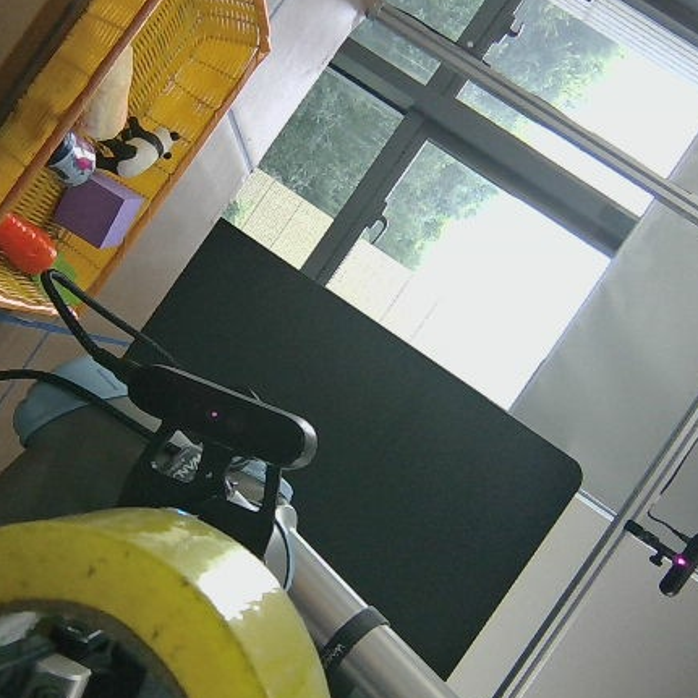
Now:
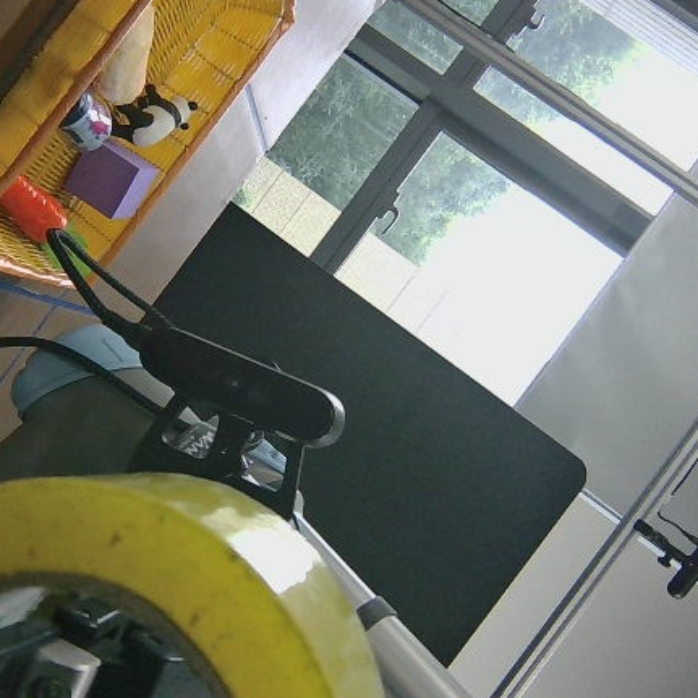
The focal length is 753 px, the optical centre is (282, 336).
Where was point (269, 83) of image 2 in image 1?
[251, 106]
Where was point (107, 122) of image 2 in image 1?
[91, 157]
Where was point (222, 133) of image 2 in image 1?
[206, 158]
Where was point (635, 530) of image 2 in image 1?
[626, 530]
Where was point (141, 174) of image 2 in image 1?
[127, 204]
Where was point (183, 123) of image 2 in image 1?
[166, 153]
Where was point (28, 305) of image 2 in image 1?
[23, 332]
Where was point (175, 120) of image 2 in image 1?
[158, 151]
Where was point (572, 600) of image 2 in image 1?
[566, 600]
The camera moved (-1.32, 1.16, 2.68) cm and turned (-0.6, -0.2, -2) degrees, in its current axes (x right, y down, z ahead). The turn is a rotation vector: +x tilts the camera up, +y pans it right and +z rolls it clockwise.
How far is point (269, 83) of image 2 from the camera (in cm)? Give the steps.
Same point in image 1: (251, 106)
Lens distortion: small
Without the rotation = (251, 106) rotated by (0.6, 0.2, 2) degrees = (262, 96)
Shift in y = 96 - 83 = 13 px
Pixels from centre = 96 - 336 = -240 px
Depth = (focal length · move down - pixels from centre · move ahead) / shift = (753 · 1.16 - (-240) · 2.68) / 13 = (873.48 - (-643.2)) / 13 = 1516.68 / 13 = 116.7 cm
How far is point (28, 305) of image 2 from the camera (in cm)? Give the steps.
Same point in image 1: (23, 332)
Lens distortion: small
Without the rotation = (23, 332) rotated by (0.6, 0.2, 2) degrees = (26, 315)
Shift in y = 315 - 305 = 10 px
Pixels from centre = 315 - 336 = -21 px
Depth = (focal length · move down - pixels from centre · move ahead) / shift = (753 · 1.16 - (-21) · 2.68) / 10 = (873.48 - (-56.28)) / 10 = 929.76 / 10 = 93.0 cm
